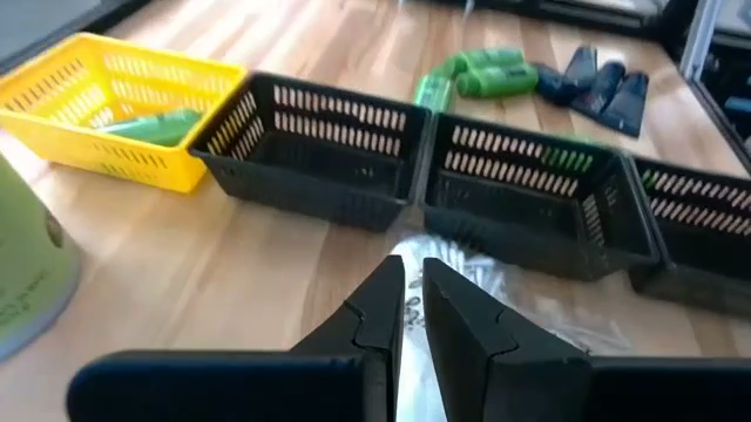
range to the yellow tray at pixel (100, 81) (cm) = 32.9
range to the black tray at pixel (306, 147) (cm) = 33.2
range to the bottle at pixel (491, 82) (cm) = 39.7
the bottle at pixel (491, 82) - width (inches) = 1.2
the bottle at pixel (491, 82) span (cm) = 9.4
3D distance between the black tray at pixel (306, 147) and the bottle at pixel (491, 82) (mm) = 208
